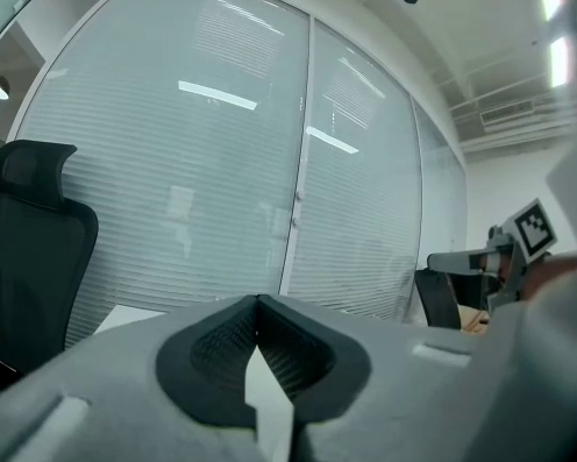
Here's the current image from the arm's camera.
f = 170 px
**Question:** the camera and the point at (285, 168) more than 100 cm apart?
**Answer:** No

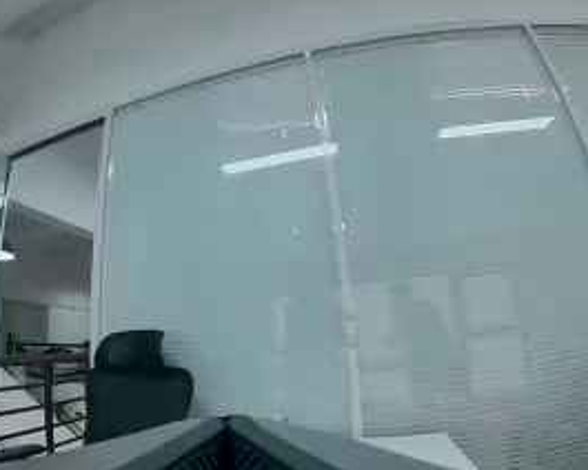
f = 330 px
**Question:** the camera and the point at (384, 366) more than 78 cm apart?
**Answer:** Yes

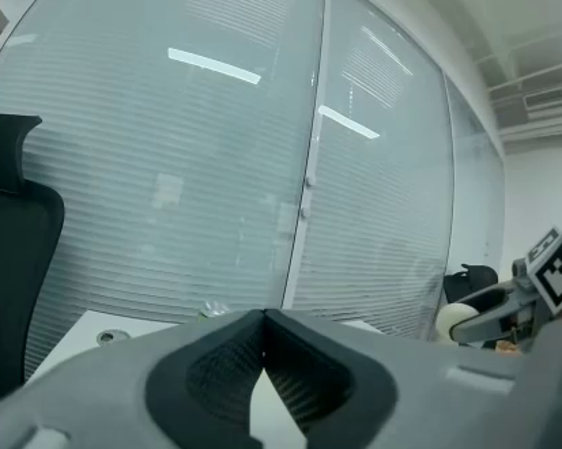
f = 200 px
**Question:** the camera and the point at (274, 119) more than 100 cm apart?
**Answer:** No

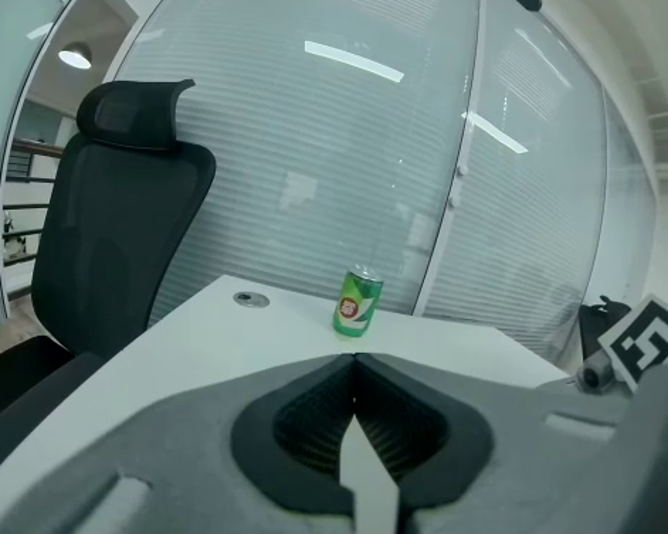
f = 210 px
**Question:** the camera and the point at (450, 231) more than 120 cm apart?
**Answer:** No

